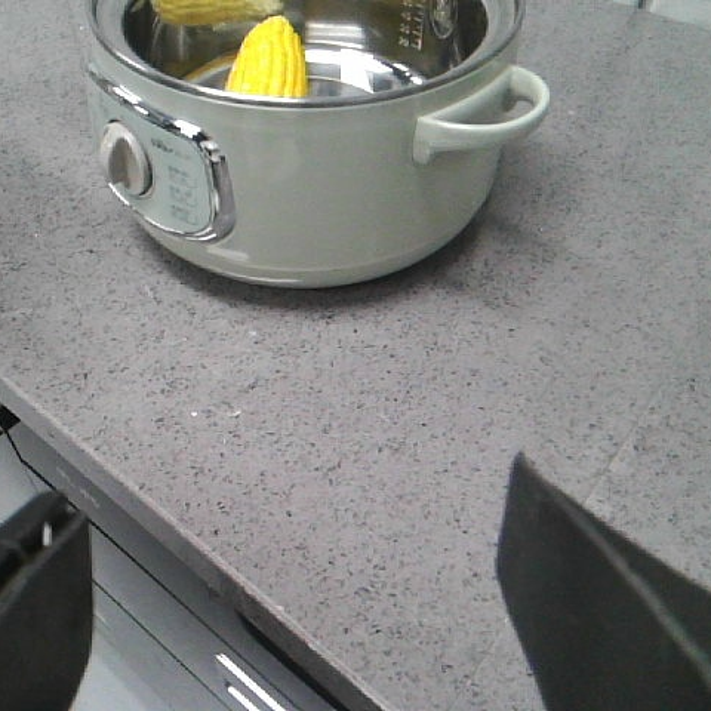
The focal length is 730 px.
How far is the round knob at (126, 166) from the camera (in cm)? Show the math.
Real size ≈ 3.9 cm
Opposite edges: (110, 122), (137, 195)
Size in the image = √((137 − 110)² + (195 − 122)²) = 78 px
Depth = focal length × real size ÷ size in the image = 730 × 3.9 ÷ 78 = 36.5 cm
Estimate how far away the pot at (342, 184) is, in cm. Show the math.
Real size ≈ 20.1 cm
Opposite edges: (98, 143), (505, 143)
Size in the image = 505 − 98 = 407 px
Depth = focal length × real size ÷ size in the image = 730 × 20.1 ÷ 407 = 36.1 cm
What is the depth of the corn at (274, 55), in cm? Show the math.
Real size ≈ 4.0 cm
Opposite edges: (238, 53), (303, 58)
Size in the image = √((303 − 238)² + (58 − 53)²) = 65 px
Depth = focal length × real size ÷ size in the image = 730 × 4.0 ÷ 65 = 44.9 cm
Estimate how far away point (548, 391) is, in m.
0.39
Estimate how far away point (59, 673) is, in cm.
10.3
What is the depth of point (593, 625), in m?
0.09
